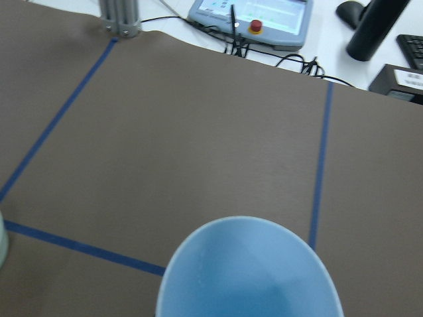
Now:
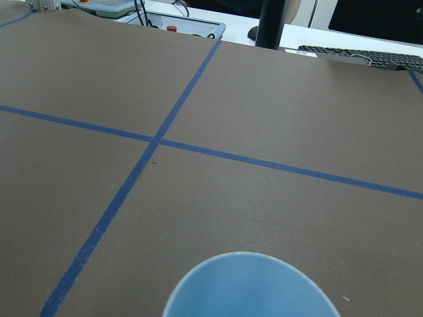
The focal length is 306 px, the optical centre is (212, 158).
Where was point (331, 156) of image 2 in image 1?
out of view
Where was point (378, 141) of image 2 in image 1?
out of view
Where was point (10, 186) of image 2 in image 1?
out of view
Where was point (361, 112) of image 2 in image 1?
out of view
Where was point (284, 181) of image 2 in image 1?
out of view
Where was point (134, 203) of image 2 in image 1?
out of view
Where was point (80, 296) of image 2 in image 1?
out of view
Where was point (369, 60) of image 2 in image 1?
out of view
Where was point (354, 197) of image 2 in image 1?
out of view
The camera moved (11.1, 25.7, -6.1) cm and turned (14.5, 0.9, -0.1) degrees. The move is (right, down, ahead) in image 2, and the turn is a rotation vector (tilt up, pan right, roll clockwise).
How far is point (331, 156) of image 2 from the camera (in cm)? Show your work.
Match in image 1: out of view, so can't triangulate
Estimated depth: about 36.7 cm
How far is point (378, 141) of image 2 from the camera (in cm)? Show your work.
Match in image 1: out of view, so can't triangulate
Estimated depth: about 40.5 cm
